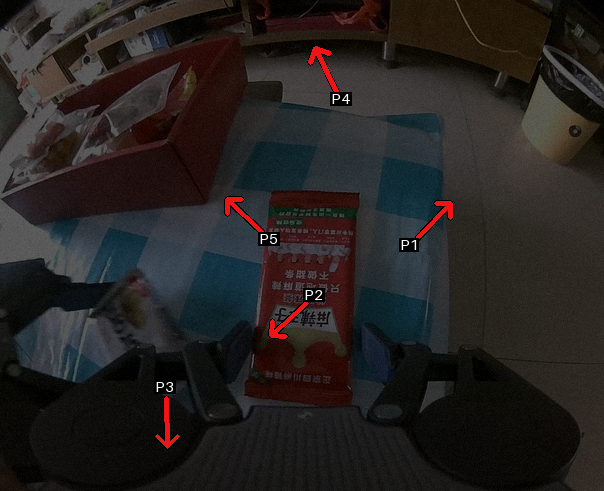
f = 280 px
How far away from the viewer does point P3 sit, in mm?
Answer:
about 42 mm
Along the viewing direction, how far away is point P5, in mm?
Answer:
about 208 mm
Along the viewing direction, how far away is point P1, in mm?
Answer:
about 496 mm
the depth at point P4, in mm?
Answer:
about 743 mm
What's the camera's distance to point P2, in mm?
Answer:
about 144 mm
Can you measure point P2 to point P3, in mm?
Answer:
about 102 mm
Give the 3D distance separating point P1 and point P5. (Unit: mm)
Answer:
about 456 mm
